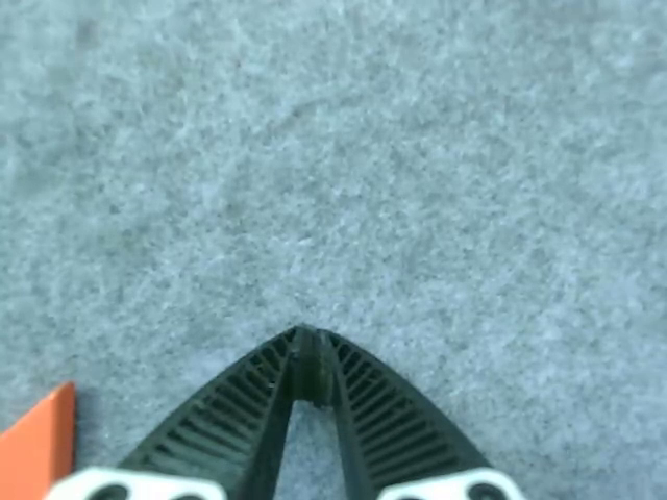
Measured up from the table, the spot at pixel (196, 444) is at 4 cm.
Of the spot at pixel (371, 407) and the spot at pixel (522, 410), the spot at pixel (522, 410) is lower.
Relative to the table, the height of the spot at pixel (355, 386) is 2 cm.
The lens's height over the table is 12 cm.
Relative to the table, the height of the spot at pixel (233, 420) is 3 cm.
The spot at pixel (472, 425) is 0 cm above the table.
